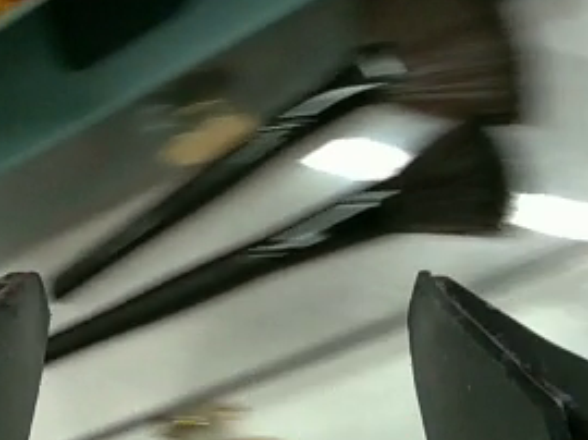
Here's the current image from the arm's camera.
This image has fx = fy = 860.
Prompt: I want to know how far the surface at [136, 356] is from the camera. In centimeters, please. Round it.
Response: Approximately 40 cm.

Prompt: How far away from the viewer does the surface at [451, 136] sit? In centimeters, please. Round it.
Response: Approximately 26 cm.

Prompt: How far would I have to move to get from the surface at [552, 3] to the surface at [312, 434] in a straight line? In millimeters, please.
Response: Approximately 201 mm.

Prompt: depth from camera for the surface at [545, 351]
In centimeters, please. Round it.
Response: Approximately 11 cm.

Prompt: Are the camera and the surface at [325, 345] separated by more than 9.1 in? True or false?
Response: True.

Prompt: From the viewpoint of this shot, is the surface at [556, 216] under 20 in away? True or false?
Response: True.

